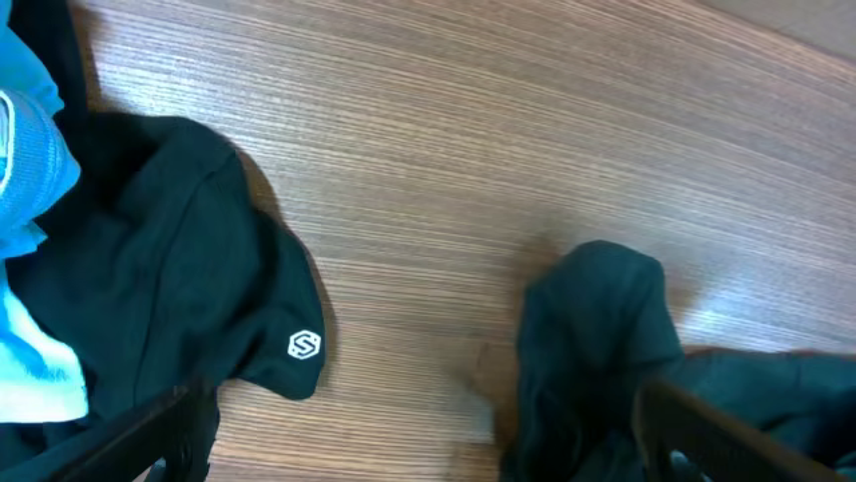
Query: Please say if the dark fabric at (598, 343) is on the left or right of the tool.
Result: right
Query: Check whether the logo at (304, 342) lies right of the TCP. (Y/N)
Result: N
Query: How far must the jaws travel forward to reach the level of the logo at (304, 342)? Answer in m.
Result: 0.13m
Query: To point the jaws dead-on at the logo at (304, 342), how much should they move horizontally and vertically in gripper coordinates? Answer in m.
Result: 0.07m left, 0.09m down
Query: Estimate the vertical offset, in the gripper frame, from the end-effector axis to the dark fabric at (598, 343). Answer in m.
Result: 0.12m down
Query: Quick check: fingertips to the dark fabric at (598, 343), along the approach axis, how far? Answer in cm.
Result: 17cm
